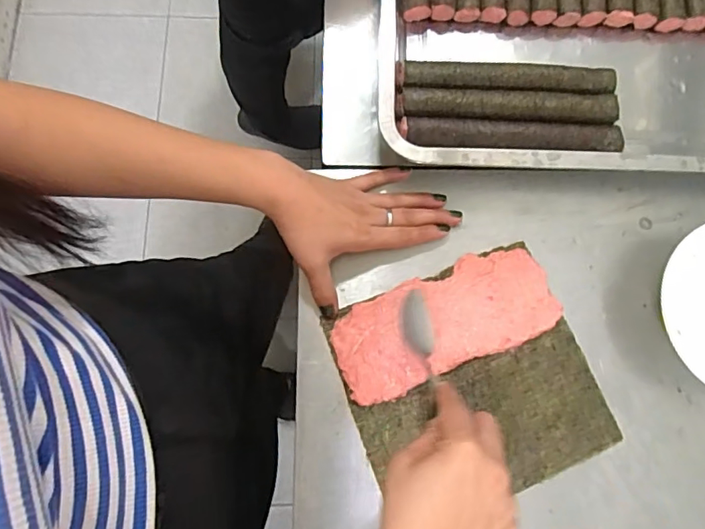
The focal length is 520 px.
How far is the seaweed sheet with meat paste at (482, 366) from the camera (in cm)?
43.5
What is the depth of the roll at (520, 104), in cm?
48.9
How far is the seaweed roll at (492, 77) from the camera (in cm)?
50.0
